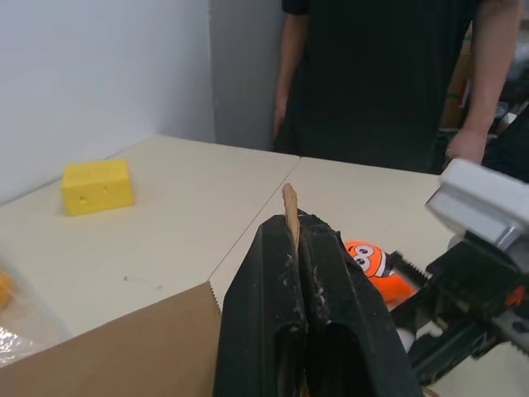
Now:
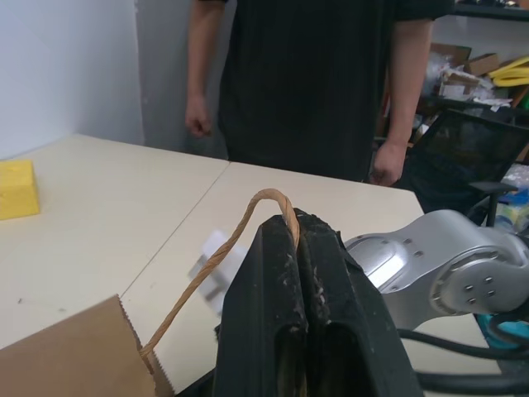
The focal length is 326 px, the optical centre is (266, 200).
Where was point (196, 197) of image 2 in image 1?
[270, 190]
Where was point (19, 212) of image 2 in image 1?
[119, 204]
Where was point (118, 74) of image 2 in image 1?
[194, 78]
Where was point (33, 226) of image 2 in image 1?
[130, 215]
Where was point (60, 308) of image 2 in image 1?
[158, 287]
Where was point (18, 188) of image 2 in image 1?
[118, 183]
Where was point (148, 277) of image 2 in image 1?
[231, 263]
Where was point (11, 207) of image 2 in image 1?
[113, 199]
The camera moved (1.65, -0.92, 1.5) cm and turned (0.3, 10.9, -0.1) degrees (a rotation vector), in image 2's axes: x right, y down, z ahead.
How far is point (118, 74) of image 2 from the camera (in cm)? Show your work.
Match in image 1: (194, 78)
Lens distortion: small
Corrected for the turn = (194, 78) rotated by (-0.3, -10.9, 0.1) degrees = (126, 72)
Parallax in x = 126 - 118 = 8 px, too small to triangulate
Depth by eye ≈ 85.0 cm
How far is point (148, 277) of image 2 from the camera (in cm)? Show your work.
Match in image 1: (231, 263)
Lens distortion: small
Corrected for the turn = (231, 263) rotated by (-0.3, -10.9, 0.1) degrees = (166, 267)
Parallax in x = 166 - 148 = 18 px
Pixels from centre = 166 - 266 = -100 px
Depth = (focal length × move right - pixels from centre × move ahead) / parallax = (326 × 1.65 - (-100) × 1.5) / 18 = (537.9 - (-150)) / 18 = 687.9 / 18 = 38.2 cm
